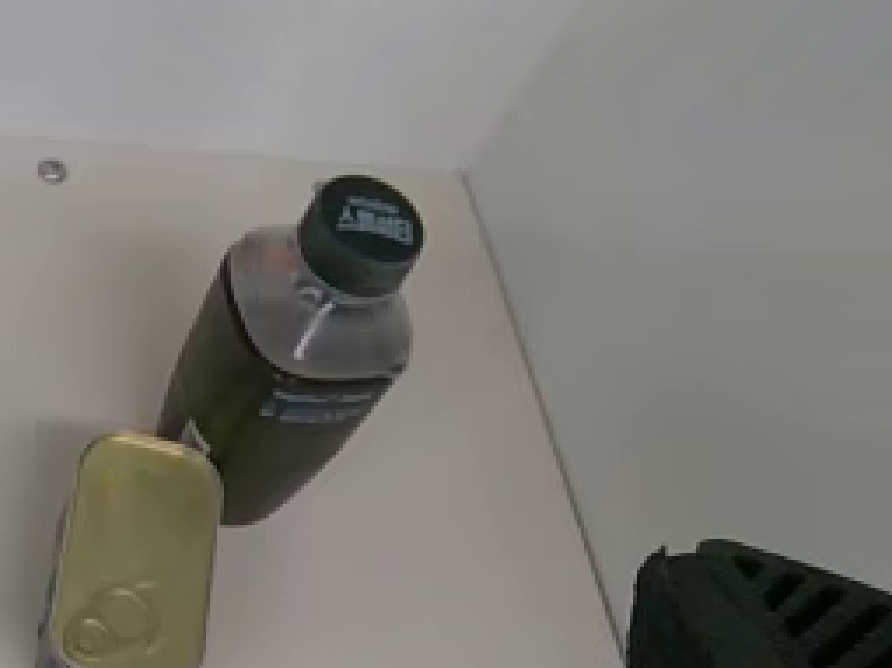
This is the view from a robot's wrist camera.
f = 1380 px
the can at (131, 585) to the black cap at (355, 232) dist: 14.8 cm
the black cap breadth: 3.9 cm
